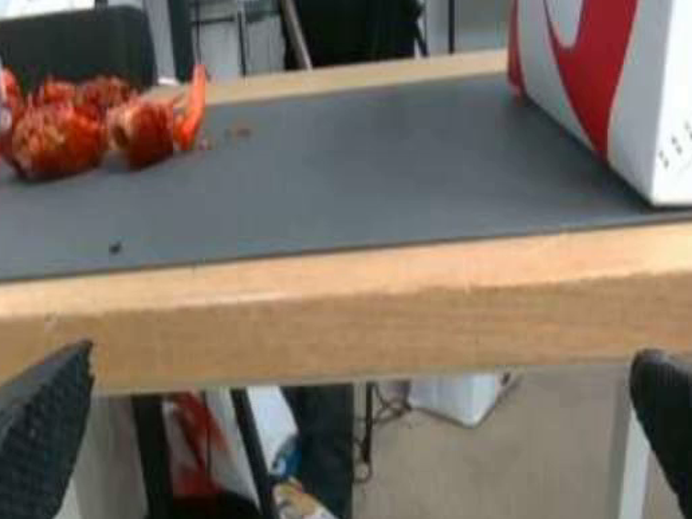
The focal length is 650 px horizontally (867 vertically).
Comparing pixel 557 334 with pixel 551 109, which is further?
pixel 551 109

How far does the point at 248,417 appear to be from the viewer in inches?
45.28

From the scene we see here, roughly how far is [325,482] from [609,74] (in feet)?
3.906

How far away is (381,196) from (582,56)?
91 millimetres

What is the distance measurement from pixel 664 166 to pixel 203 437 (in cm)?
118.8

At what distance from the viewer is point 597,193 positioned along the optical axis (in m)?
0.246

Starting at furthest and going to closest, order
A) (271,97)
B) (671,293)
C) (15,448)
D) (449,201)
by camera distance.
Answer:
(271,97)
(449,201)
(671,293)
(15,448)

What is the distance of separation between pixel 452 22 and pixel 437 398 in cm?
129.2

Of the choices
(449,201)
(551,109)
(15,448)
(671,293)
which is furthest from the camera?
(551,109)

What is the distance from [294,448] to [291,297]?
4.127 feet

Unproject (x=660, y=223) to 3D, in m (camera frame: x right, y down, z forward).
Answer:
(0.100, -0.008, 0.215)

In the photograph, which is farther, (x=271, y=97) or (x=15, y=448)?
(x=271, y=97)

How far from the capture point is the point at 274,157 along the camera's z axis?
1.201ft

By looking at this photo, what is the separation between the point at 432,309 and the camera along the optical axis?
19.7cm

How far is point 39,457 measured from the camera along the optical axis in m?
0.095

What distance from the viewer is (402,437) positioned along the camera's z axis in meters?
1.628

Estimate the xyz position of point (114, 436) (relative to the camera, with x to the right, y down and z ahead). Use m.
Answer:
(-0.441, 0.253, 1.192)

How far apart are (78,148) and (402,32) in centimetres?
184.7

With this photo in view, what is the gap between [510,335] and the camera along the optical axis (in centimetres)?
19.6

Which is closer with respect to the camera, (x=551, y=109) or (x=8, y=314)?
(x=8, y=314)

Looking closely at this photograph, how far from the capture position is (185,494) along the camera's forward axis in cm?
134.7

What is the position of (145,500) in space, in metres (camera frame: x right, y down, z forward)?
(-0.416, 0.375, 1.292)

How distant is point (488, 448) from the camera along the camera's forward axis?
5.158 ft
